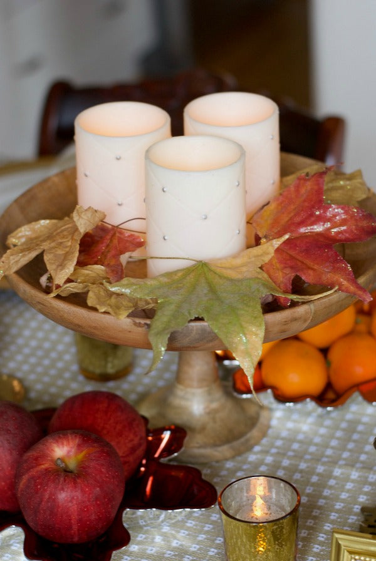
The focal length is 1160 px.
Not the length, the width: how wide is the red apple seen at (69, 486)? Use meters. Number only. 0.078
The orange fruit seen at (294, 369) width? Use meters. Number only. 0.059
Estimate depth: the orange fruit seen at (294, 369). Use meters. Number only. 1.020
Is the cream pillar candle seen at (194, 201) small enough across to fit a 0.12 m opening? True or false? true
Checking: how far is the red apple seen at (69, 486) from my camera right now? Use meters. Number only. 0.832
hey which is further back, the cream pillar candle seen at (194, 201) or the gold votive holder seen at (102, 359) gold votive holder
